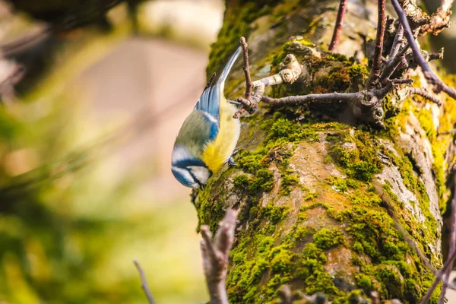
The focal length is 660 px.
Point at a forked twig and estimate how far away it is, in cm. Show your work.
Location: (248, 83)
Endpoints: (238, 118), (245, 38)
Size in the image = √((245 − 238)² + (118 − 38)²) = 80 px
Physical size ≈ 6.1 cm
Depth = focal length × physical size ÷ size in the image = 660 × 6.1 ÷ 80 = 50.3 cm
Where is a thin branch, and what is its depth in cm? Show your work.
Location: (311, 98)
Endpoints: (262, 100), (361, 95)
Size in the image = √((361 − 262)² + (100 − 95)²) = 99 px
Physical size ≈ 7.9 cm
Depth = focal length × physical size ÷ size in the image = 660 × 7.9 ÷ 99 = 52.7 cm
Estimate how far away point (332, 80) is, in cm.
58.1
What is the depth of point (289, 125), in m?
0.58
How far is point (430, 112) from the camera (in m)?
0.64
